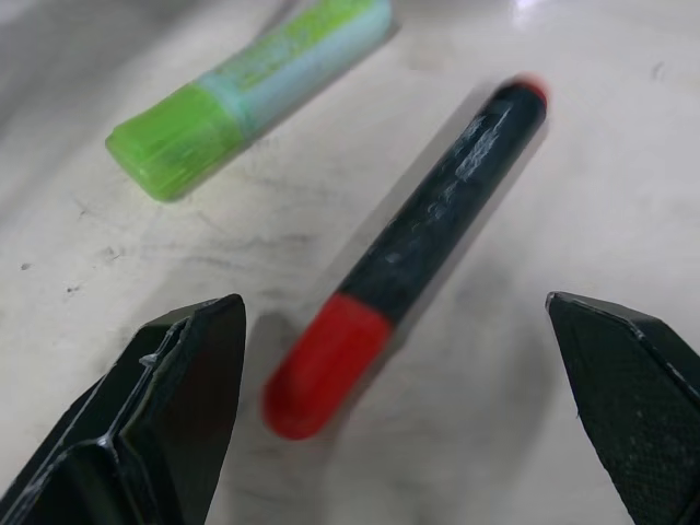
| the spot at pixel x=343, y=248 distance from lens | 11.9 cm |
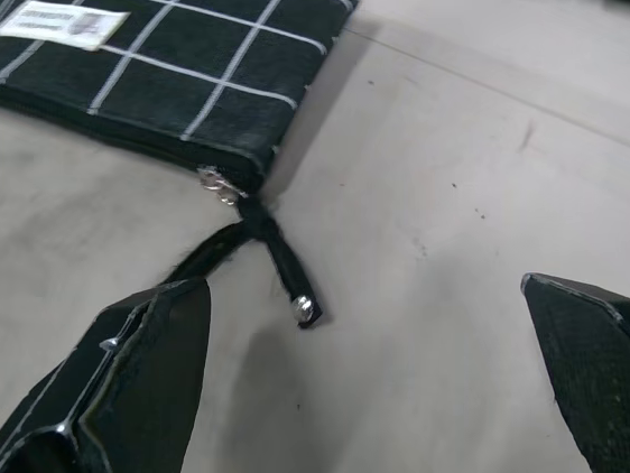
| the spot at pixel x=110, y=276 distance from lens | 12.6 cm |
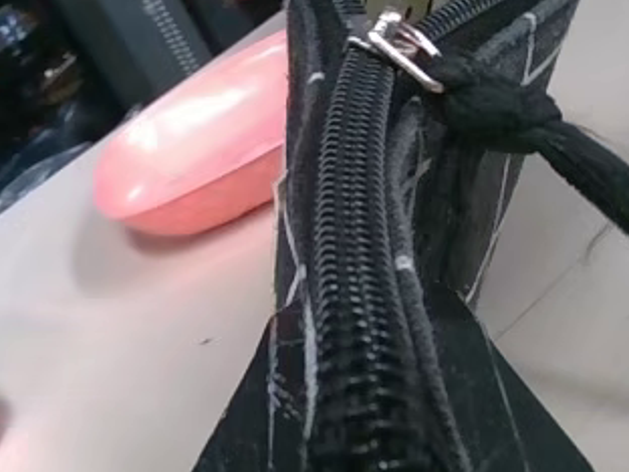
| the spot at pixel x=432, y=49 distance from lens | 9.6 cm |
